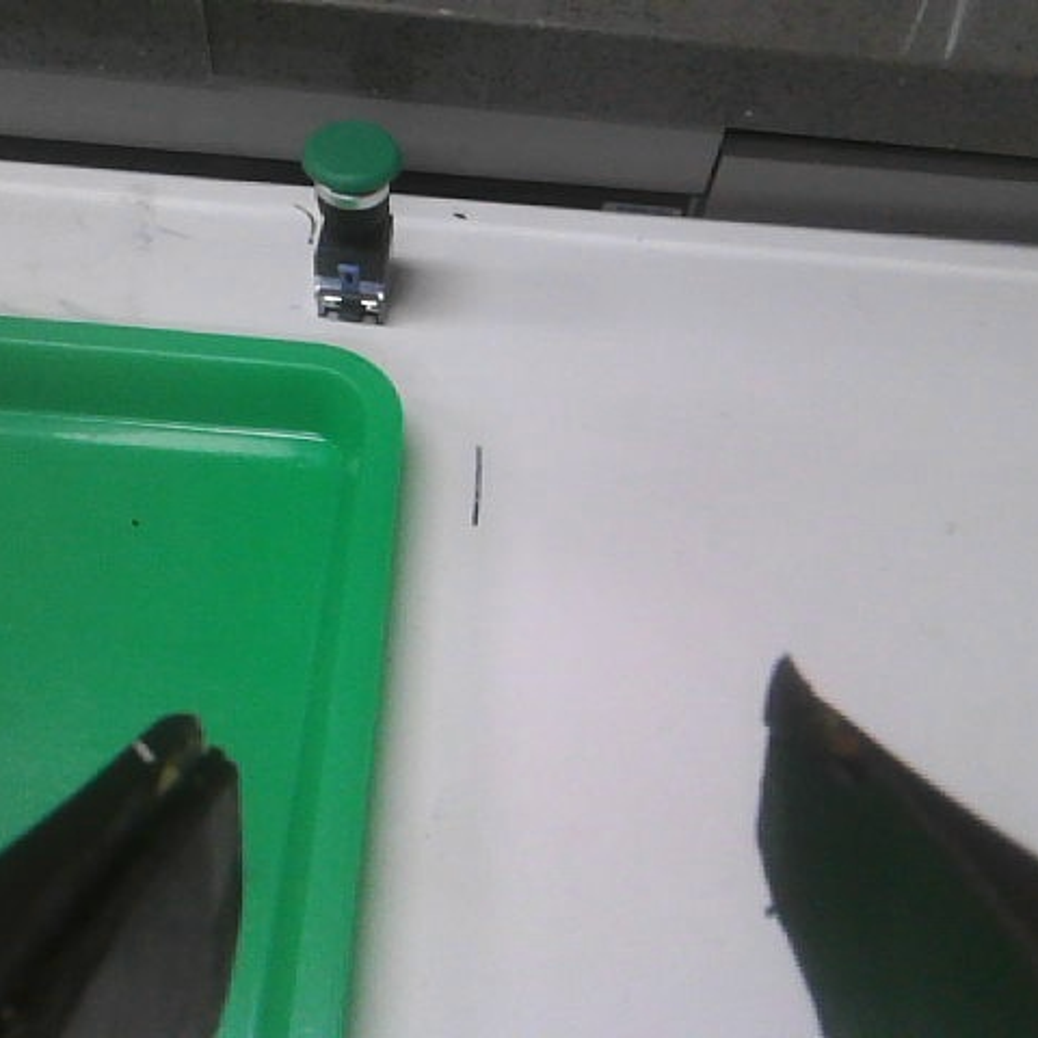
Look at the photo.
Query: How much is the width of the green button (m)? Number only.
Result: 0.037
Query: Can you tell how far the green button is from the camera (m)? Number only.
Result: 0.405
